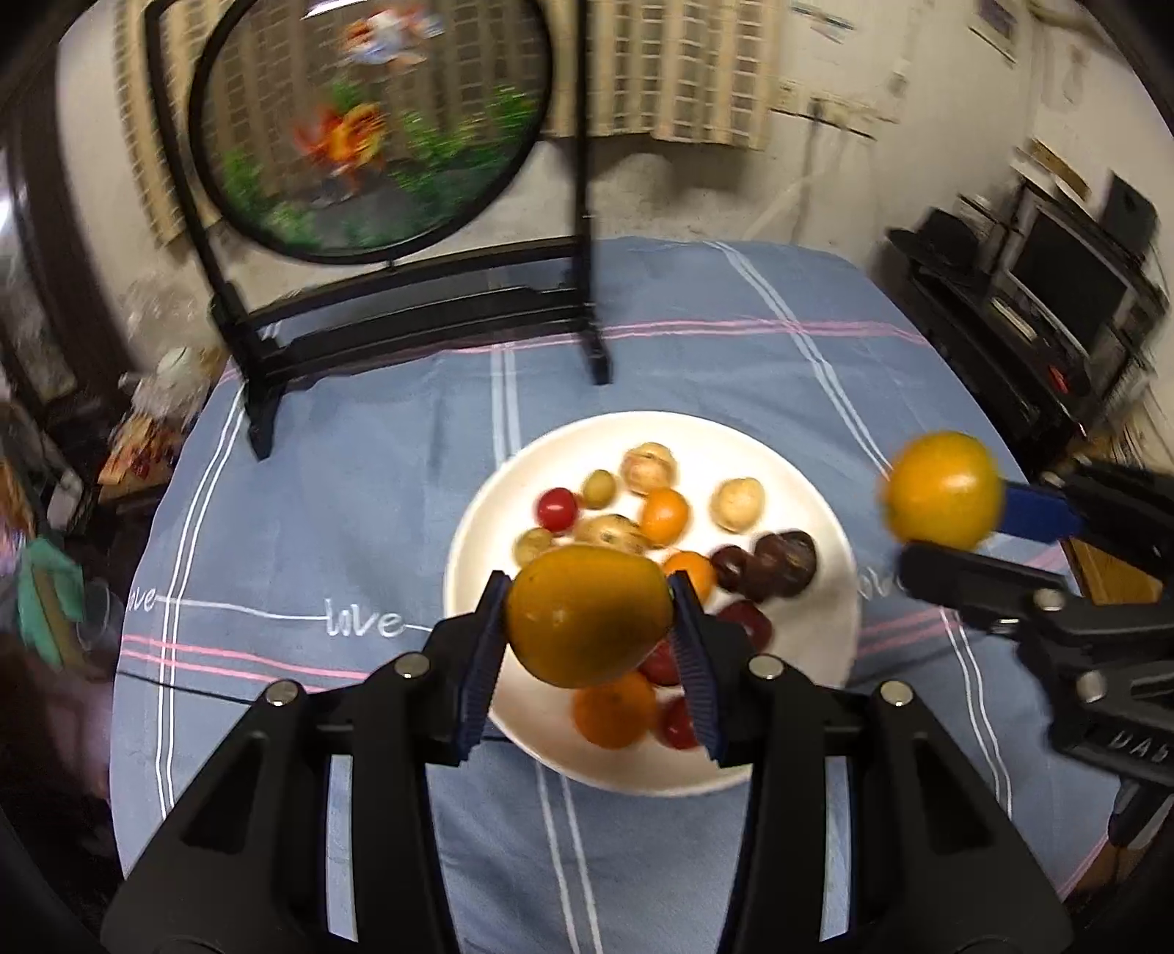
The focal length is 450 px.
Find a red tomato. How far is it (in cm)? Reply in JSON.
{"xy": [556, 511], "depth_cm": 28.3}
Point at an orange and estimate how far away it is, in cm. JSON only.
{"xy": [613, 713], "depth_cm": 19.7}
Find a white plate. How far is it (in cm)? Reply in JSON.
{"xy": [817, 627], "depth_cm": 24.6}
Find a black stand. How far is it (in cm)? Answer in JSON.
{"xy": [499, 312], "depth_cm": 40.4}
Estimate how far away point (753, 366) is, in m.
0.403
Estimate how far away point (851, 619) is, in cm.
23.1
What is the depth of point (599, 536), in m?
0.265
